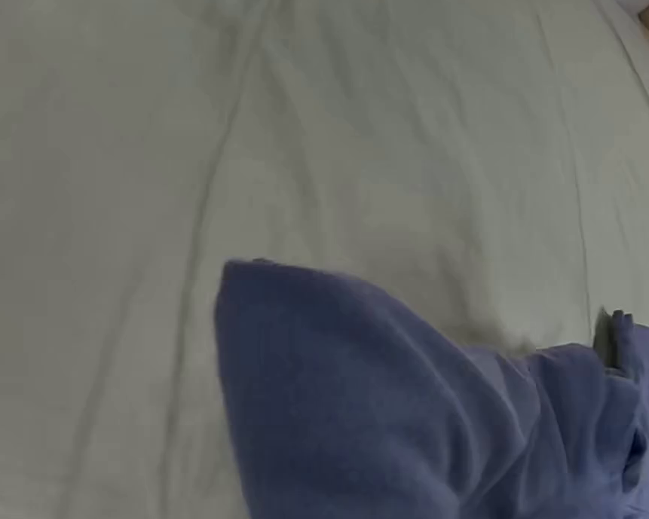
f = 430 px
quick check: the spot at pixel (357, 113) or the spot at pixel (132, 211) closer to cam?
the spot at pixel (132, 211)
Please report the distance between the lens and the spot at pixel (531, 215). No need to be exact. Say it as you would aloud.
twenty-nine centimetres
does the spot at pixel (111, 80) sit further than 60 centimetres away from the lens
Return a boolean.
false
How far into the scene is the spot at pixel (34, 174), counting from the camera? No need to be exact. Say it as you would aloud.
twenty-one centimetres
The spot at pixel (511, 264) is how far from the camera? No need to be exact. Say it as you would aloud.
twenty-six centimetres
